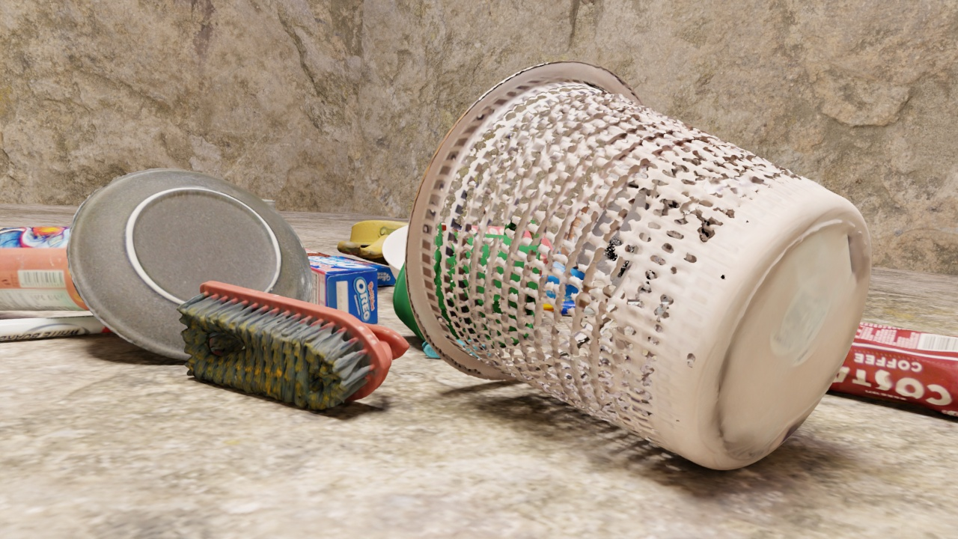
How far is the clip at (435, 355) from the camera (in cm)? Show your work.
Edges: (422, 346), (466, 344)
Physical span across the line of sight ~ 3.6 cm
Apparent span = sqrt((466 - 422)**2 + (346 - 344)**2) = 44 px
Focal length ~ 690 px
Depth = focal length * physical span / apparent span = 690 * 3.6 / 44 = 56.5 cm
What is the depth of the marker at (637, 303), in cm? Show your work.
Edges: (562, 307), (668, 307)
Physical span across the line of sight ~ 12.3 cm
Apparent span = 668 - 562 = 106 px
Depth = focal length * physical span / apparent span = 690 * 12.3 / 106 = 80.1 cm
